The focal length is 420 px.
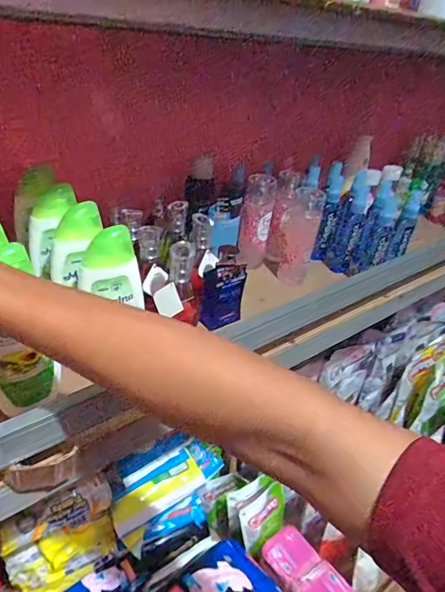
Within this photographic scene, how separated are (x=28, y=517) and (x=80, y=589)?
0.171 m

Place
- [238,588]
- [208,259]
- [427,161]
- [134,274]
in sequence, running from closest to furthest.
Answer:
[134,274] < [208,259] < [238,588] < [427,161]

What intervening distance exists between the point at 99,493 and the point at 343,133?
2.209 ft

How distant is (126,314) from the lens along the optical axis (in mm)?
271

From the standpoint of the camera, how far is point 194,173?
62.6cm

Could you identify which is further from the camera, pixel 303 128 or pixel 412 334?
pixel 412 334

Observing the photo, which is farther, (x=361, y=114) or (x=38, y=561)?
(x=361, y=114)

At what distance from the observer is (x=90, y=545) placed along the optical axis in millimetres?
593

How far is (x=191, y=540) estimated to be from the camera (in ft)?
2.295

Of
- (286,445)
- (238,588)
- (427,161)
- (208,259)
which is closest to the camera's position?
(286,445)

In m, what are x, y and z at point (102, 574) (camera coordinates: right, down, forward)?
(-0.178, 0.414, 0.625)

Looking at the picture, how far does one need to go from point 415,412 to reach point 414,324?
0.311 m

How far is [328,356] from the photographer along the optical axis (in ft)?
3.055

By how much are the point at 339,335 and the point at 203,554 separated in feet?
1.632

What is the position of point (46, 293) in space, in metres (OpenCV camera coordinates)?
(-0.116, -0.002, 0.277)

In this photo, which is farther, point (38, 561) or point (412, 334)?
point (412, 334)

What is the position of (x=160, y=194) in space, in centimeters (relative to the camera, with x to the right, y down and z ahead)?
(-9.2, -15.1, 62.6)

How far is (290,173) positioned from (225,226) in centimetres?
15.9

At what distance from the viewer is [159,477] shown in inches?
24.44

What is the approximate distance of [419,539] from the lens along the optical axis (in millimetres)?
213

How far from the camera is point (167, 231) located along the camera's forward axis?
1.941 ft

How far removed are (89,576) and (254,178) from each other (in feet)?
2.098

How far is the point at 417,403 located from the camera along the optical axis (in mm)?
905
